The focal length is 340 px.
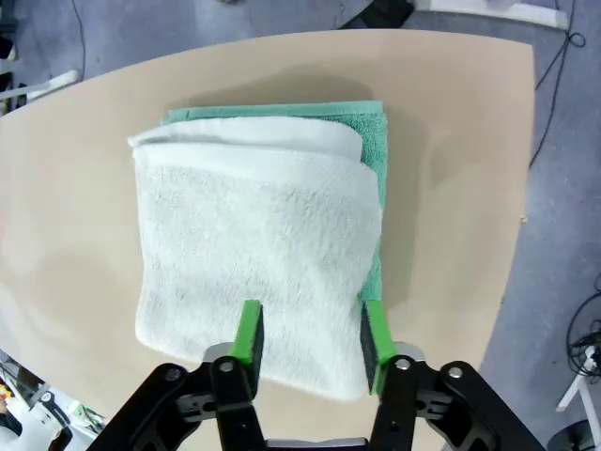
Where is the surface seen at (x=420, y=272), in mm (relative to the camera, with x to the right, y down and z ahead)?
(88, 29, 244)

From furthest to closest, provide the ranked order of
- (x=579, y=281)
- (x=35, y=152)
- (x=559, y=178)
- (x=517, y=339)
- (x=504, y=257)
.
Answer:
(x=517, y=339) > (x=579, y=281) > (x=559, y=178) > (x=35, y=152) > (x=504, y=257)

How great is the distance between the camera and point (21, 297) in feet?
1.53

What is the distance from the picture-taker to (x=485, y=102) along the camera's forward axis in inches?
7.22

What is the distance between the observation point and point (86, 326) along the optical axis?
1.352 feet

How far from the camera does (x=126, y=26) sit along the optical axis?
110.3cm

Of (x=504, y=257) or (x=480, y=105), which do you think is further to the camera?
(x=504, y=257)

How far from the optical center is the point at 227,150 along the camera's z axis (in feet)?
0.61

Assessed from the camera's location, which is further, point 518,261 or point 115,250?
point 518,261

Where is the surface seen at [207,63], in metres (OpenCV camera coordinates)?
(-0.069, -0.123, 0.220)

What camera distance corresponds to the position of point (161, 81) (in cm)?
23.5

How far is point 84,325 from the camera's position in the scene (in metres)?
0.41

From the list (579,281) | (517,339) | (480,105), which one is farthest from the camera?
(517,339)

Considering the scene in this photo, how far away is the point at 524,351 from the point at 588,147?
896mm

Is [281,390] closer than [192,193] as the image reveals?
No

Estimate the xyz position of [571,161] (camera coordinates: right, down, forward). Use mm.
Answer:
(917, -244, 881)

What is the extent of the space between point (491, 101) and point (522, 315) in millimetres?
1313

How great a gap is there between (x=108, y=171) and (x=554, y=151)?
1.22 metres

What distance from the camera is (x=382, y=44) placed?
0.612 feet

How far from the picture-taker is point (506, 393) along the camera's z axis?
1.33 m

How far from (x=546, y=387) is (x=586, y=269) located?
683 mm

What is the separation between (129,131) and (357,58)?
0.20 meters

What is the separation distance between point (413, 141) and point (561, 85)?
1.05m
